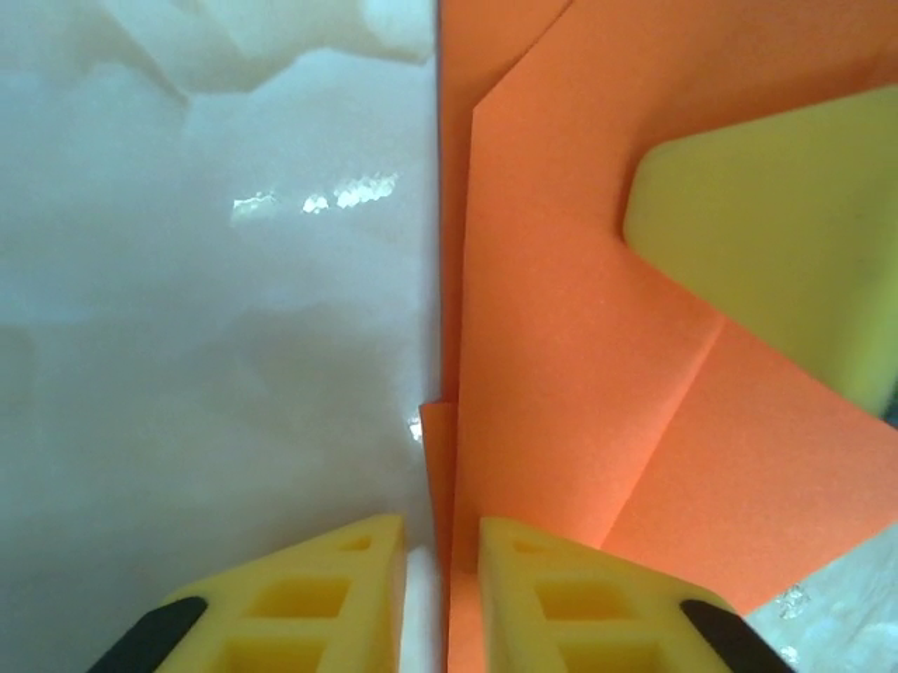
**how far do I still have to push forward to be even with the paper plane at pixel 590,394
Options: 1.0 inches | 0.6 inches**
0.6 inches

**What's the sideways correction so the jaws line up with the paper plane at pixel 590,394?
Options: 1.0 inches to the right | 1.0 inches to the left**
1.0 inches to the right

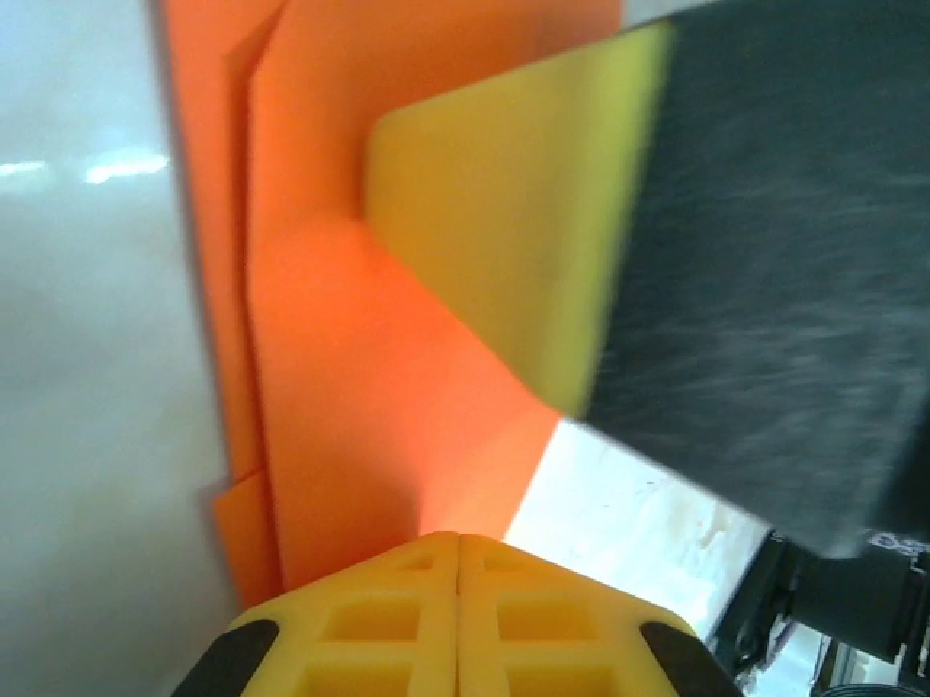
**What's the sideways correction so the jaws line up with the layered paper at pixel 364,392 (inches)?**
0.6 inches to the left

